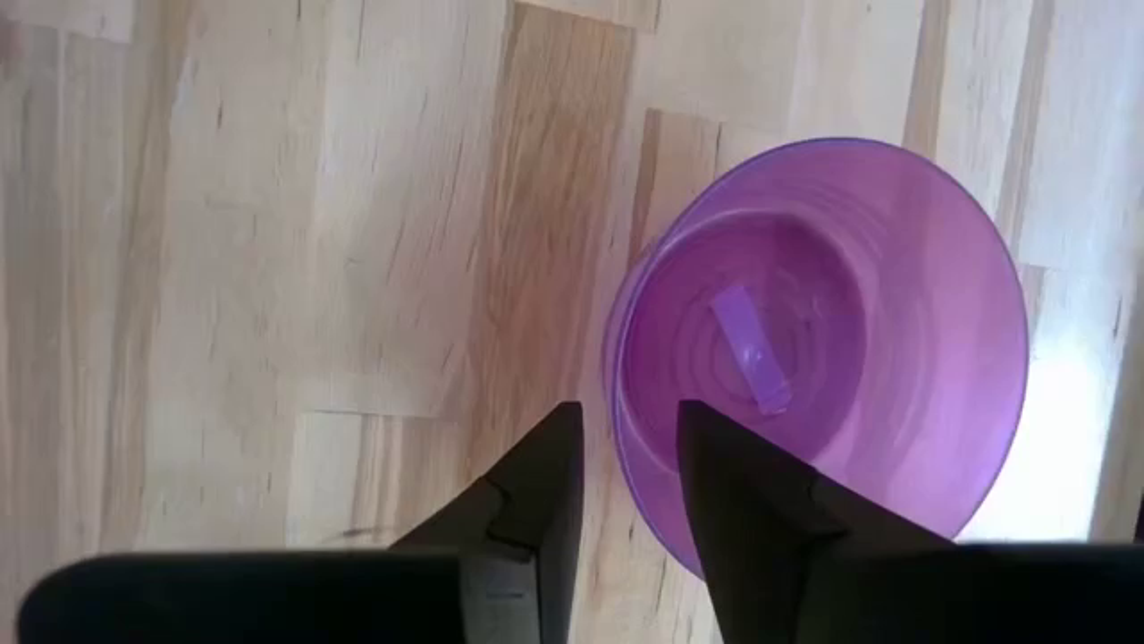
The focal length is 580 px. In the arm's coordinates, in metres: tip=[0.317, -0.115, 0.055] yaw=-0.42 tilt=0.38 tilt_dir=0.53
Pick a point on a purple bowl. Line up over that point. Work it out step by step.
Purple bowl: pixel (823, 340)
Where the gripper would land: (560, 374)
Error right in the image: about 0.089 m
Error up in the image: about 0.009 m
Image right, in the arm's axes = (cos(yaw), sin(yaw)) = (cos(-0.42), sin(-0.42)) = (0.913, -0.408)
Image up, in the arm's axes = (-sin(yaw), cos(yaw)) = (0.408, 0.913)
Move = error right * image right + error up * image up = 0.089 * (0.913, -0.408) + 0.009 * (0.408, 0.913) = (0.085, -0.028) m
Target = tip + move = (0.317, -0.115) + (0.085, -0.028) = (0.402, -0.143) m
Distance to move = sqrt(0.085^2 + (-0.028)^2) = 0.089 m
Lined up already (within 0.02 m)? 0.089 >= 0.02, so no
